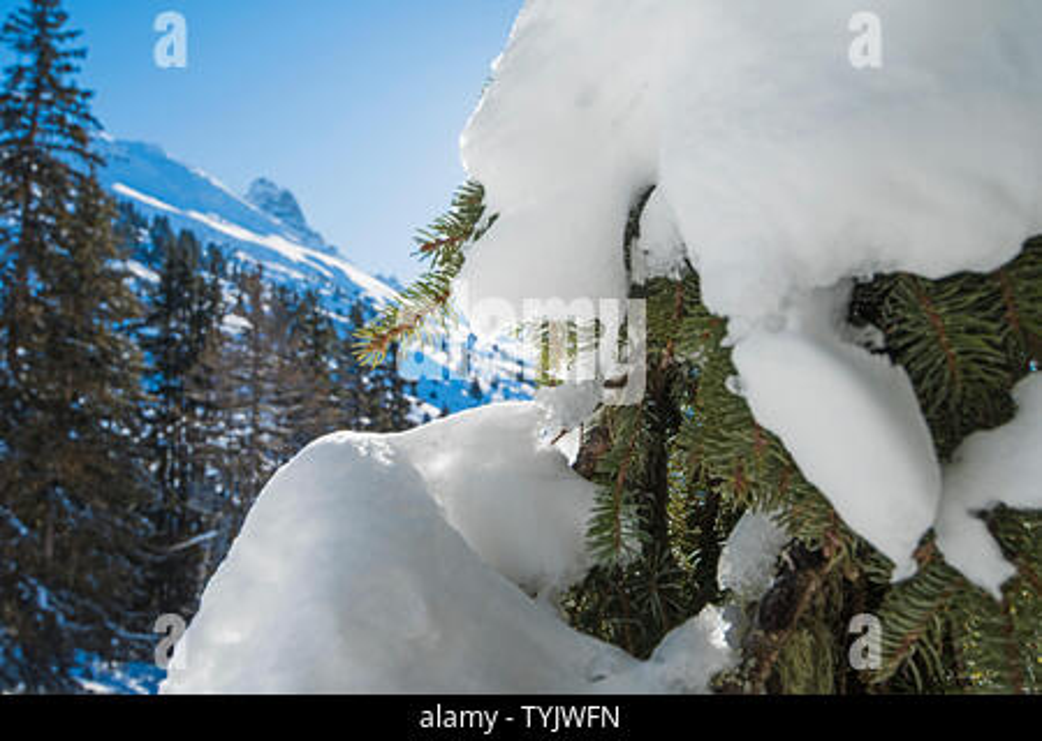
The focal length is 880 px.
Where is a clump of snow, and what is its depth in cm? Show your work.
Pixel: (417, 575)
Edges: (209, 584), (718, 617)
Size in the image = sqrt((718 - 209)**2 + (617 - 584)**2) = 510 px
True size ~ 42.0 cm
Depth = focal length * true size / size in the image = 880 * 42.0 / 510 = 72.5 cm
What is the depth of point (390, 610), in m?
0.72
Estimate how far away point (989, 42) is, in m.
0.72
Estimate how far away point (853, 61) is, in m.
0.72
